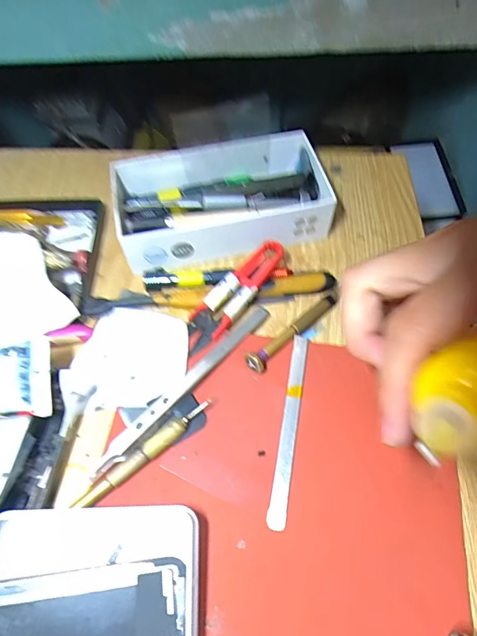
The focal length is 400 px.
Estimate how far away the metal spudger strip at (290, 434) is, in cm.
23.5
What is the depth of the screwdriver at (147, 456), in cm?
22.3
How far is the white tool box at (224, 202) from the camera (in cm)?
31.0
